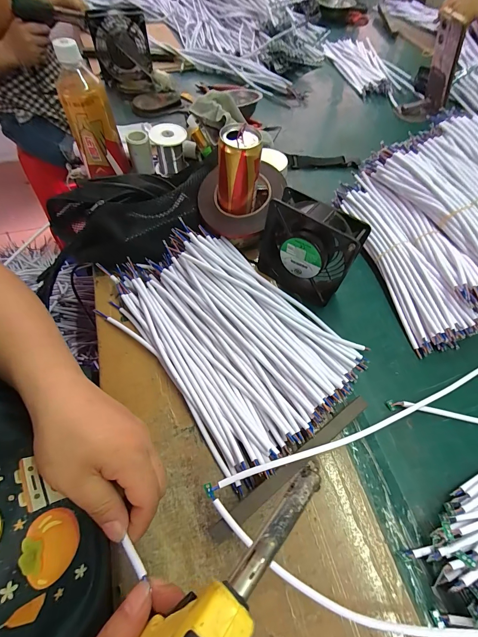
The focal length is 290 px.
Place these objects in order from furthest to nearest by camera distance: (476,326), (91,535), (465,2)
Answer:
(465,2), (476,326), (91,535)

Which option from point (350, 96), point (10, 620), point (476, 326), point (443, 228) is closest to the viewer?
point (10, 620)

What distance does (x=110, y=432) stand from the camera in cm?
21.1

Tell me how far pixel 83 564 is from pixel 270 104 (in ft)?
2.987

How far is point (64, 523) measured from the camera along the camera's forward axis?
0.742 ft

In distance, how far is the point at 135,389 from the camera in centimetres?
35.1

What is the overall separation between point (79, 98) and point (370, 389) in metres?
0.566

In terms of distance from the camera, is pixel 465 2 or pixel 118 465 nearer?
pixel 118 465

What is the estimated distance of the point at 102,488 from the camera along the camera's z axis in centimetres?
20.8

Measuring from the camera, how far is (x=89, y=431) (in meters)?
0.205

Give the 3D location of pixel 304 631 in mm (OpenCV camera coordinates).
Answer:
(58, 276, 236)

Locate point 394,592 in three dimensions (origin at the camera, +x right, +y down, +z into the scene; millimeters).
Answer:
(142, 253, 250)

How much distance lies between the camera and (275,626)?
239 millimetres

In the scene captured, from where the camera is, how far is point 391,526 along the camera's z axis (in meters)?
0.284

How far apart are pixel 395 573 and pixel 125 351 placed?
1.233 ft

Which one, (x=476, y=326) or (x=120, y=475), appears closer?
(x=120, y=475)

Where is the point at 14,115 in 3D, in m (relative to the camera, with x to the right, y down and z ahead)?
(-0.689, -0.615, 0.949)

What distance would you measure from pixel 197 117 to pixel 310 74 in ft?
1.826

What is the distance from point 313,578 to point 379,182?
1.833ft

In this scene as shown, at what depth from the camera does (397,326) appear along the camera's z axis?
41.8cm

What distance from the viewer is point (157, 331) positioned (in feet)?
1.278

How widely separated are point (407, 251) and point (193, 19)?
0.998 m

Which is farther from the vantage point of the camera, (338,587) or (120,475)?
(338,587)
